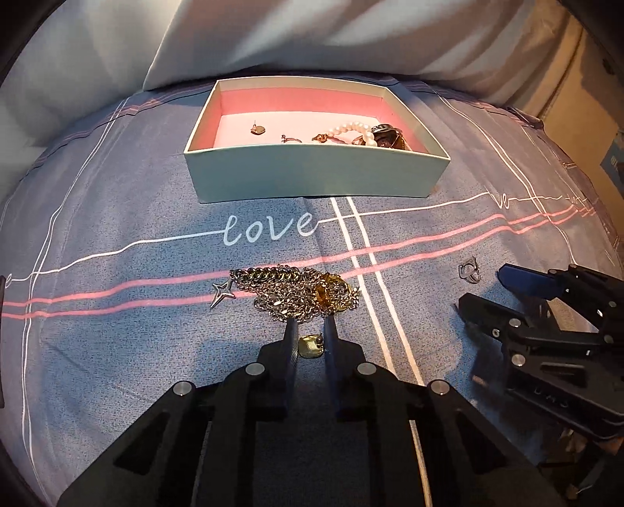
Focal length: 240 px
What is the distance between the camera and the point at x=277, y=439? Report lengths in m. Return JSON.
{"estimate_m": 0.090}
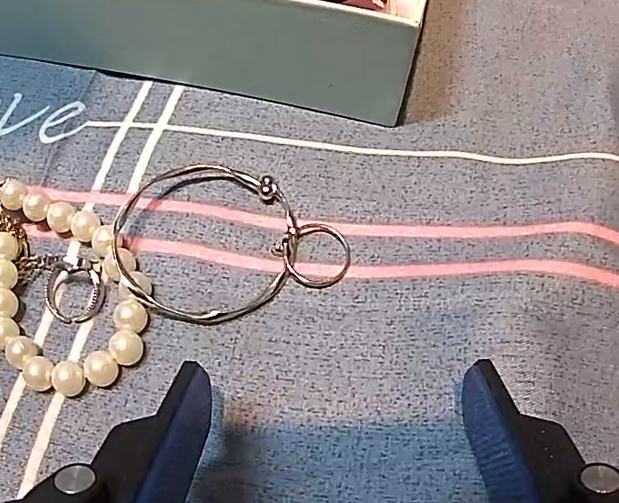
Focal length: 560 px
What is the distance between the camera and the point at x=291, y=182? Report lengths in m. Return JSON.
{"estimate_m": 0.173}
